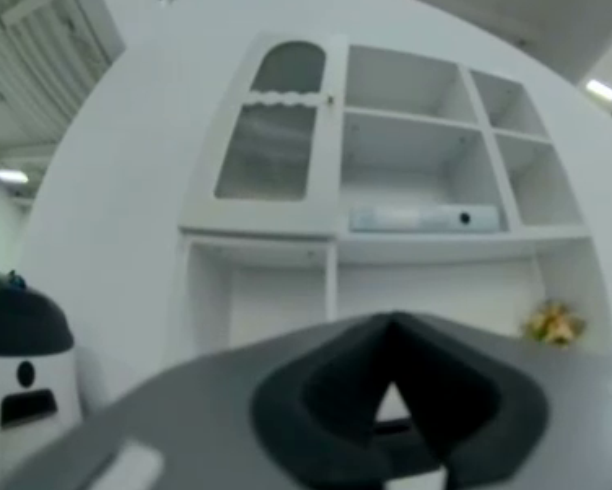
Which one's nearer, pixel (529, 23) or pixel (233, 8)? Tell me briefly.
Depth-wise, of pixel (529, 23) and pixel (233, 8), the nearer is pixel (233, 8).
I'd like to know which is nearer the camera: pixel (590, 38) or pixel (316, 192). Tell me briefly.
Between pixel (316, 192) and pixel (590, 38), the nearer to the camera turns out to be pixel (316, 192).
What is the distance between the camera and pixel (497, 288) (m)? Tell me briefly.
In this image, the depth of pixel (497, 288) is roughly 0.587m.
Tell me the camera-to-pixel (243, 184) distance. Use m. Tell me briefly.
From the lens, pixel (243, 184) is about 0.477m away.
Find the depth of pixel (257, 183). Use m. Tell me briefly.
In this image, the depth of pixel (257, 183) is roughly 0.476m.
